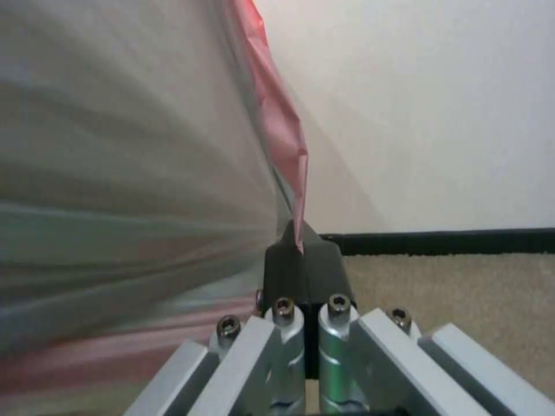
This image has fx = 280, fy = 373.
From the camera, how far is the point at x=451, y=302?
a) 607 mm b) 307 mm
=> a
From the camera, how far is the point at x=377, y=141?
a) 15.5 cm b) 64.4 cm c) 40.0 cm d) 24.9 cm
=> b
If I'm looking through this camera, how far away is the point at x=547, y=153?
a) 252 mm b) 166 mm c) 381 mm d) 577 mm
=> d
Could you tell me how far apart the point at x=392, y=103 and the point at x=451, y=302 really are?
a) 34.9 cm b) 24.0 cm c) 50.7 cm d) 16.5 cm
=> a
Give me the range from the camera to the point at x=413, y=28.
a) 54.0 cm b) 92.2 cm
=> a
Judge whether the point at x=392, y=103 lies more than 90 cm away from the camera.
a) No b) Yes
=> a
